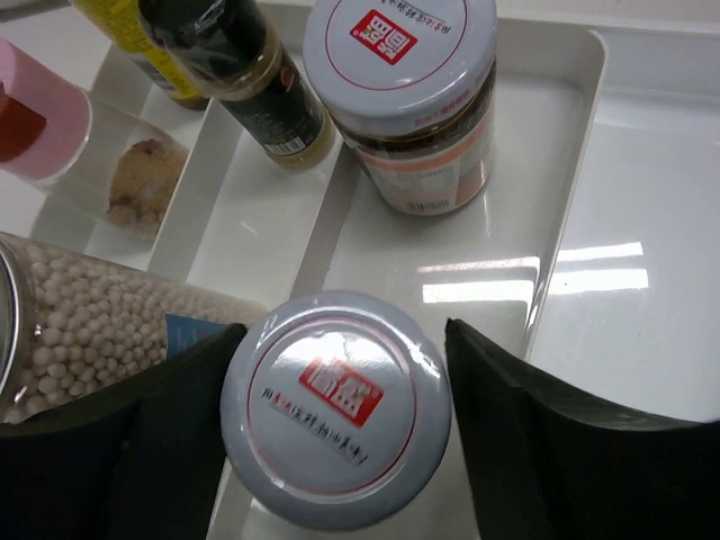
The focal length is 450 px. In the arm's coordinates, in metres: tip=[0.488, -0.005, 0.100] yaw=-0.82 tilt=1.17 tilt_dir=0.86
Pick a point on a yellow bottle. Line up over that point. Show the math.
Yellow bottle: pixel (114, 16)
Going straight down, the gripper lands at: (346, 330)
Gap right in the picture ≈ -0.104 m
Gap up in the picture ≈ 0.145 m
Picture right, in the arm's axes = (cos(yaw), sin(yaw)) = (cos(-0.82), sin(-0.82)) = (0.682, -0.731)
Picture up, in the arm's axes = (-sin(yaw), cos(yaw)) = (0.731, 0.682)
Move = gap right × picture right + gap up × picture up = -0.104 × (0.682, -0.731) + 0.145 × (0.731, 0.682) = (0.035, 0.175) m
Goal = tip + move = (0.488, -0.005) + (0.035, 0.175) = (0.523, 0.170) m
Distance to move = √(0.035² + 0.175²) = 0.178 m
Lined up to begin with (within 0.02 m)? 0.178 ≥ 0.02, so no
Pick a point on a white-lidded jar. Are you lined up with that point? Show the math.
White-lidded jar: pixel (401, 72)
Going straight down, the gripper lands at: (346, 330)
Gap right in the picture ≈ 0.027 m
Gap up in the picture ≈ 0.072 m
Picture right, in the arm's axes = (cos(yaw), sin(yaw)) = (cos(-0.82), sin(-0.82)) = (0.682, -0.731)
Picture up, in the arm's axes = (-sin(yaw), cos(yaw)) = (0.731, 0.682)
Move = gap right × picture right + gap up × picture up = 0.027 × (0.682, -0.731) + 0.072 × (0.731, 0.682) = (0.071, 0.029) m
Goal = tip + move = (0.488, -0.005) + (0.071, 0.029) = (0.559, 0.024) m
Distance to move = √(0.071² + 0.029²) = 0.077 m
Lined up (within 0.02 m)? 0.077 ≥ 0.02, so no
